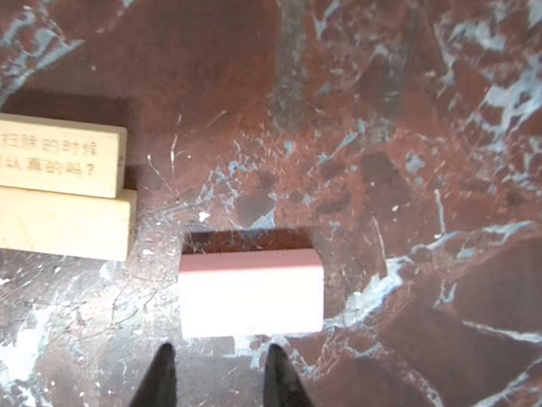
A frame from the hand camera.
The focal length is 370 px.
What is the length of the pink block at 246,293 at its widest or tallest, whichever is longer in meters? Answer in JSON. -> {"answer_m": 0.060}
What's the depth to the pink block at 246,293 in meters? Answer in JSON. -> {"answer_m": 0.154}
